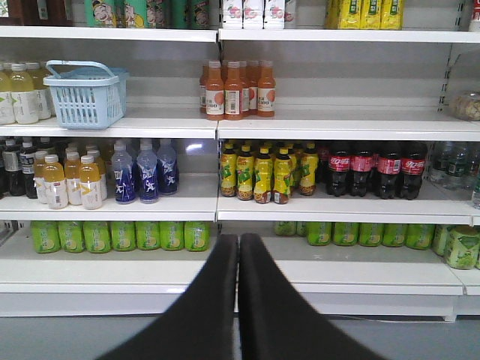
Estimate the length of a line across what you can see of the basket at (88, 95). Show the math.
Actual size: about 21.9 cm
Endpoints: (50, 93), (126, 97)
Size in the image = sqrt((126 - 50)^2 + (97 - 93)^2) = 76 px
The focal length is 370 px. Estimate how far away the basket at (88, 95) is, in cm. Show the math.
Distance from the camera = focal length * actual size / size in the image = 370 * 21.9 / 76 = 106.6 cm
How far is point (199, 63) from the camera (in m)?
1.335
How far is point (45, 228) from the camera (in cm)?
145.3
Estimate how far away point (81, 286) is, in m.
1.328
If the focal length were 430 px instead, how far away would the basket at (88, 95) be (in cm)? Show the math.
Distance from the camera = focal length * actual size / size in the image = 430 * 21.9 / 76 = 123.9 cm
